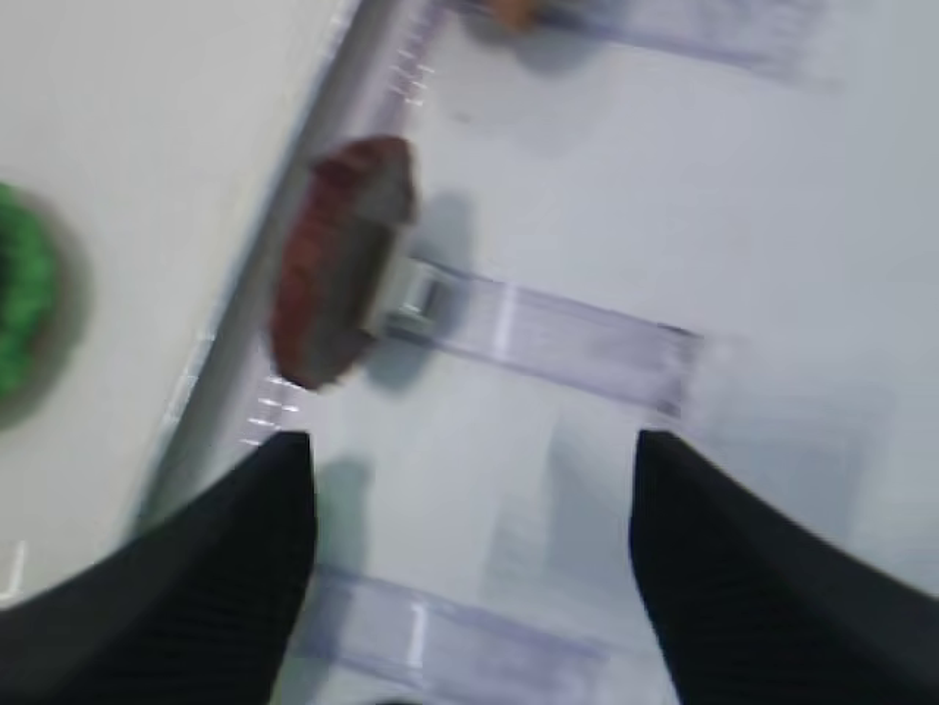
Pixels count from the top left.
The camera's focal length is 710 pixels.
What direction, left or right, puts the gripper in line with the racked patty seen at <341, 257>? Left
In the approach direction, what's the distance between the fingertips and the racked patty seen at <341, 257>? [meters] About 0.098m
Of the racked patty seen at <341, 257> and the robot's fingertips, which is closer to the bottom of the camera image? The robot's fingertips
